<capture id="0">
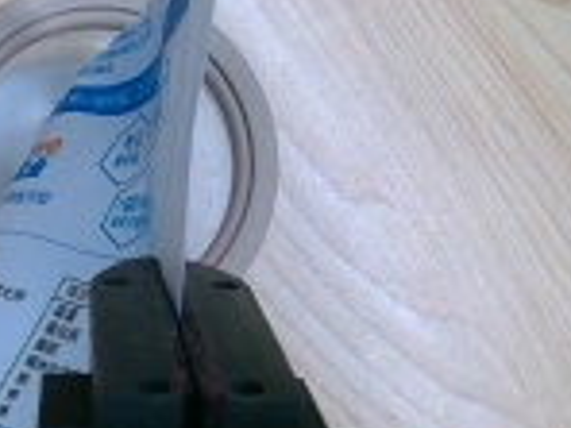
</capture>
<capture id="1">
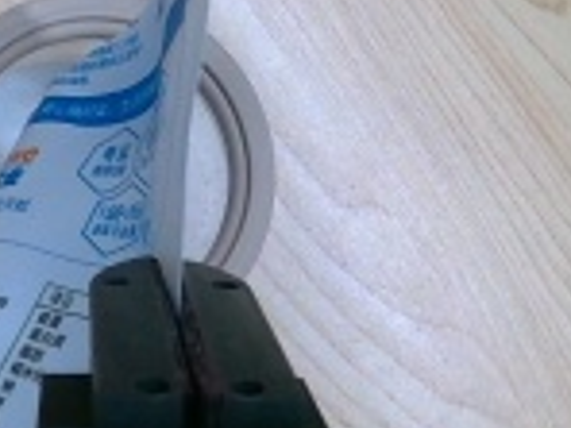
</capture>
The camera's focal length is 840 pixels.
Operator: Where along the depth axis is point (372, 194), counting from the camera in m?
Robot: approximately 0.300 m
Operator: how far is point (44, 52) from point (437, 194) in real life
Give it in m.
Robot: approximately 0.171 m
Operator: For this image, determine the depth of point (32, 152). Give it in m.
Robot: approximately 0.146 m
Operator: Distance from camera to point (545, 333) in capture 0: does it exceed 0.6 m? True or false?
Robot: false
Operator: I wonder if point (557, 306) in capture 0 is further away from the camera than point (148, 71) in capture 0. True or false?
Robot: true
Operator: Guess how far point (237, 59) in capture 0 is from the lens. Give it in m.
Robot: approximately 0.190 m
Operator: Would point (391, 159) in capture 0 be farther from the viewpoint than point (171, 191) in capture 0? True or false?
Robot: true
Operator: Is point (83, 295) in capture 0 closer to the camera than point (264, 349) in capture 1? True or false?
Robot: false
